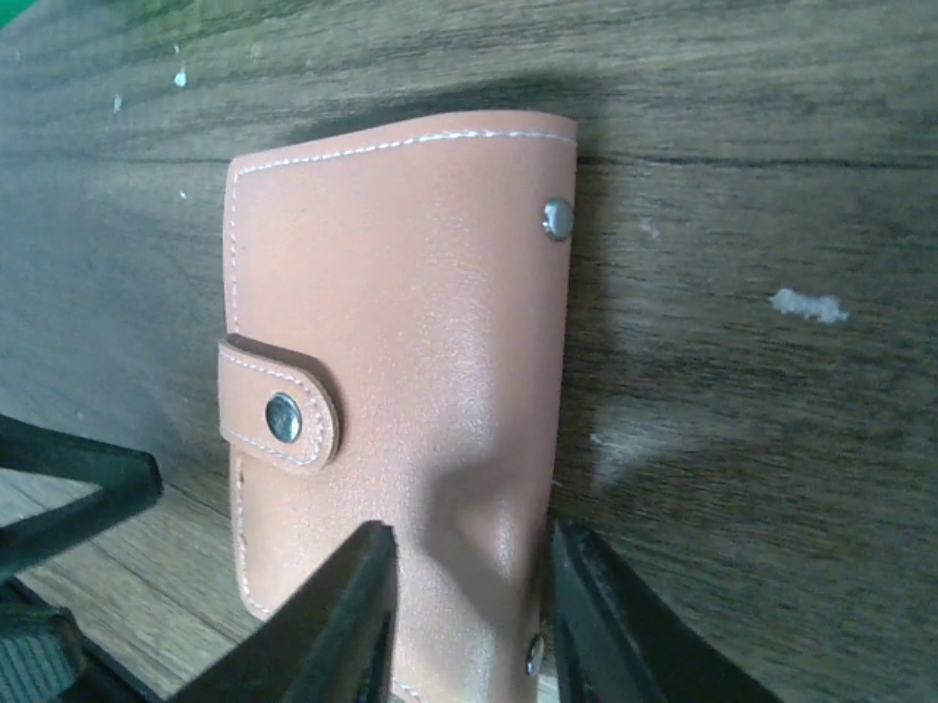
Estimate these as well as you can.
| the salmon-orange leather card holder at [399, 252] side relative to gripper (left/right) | Left. |
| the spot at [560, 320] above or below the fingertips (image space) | Above. |
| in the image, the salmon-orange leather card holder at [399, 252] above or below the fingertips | Above. |
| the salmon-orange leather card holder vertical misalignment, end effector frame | Up: 5 cm. |
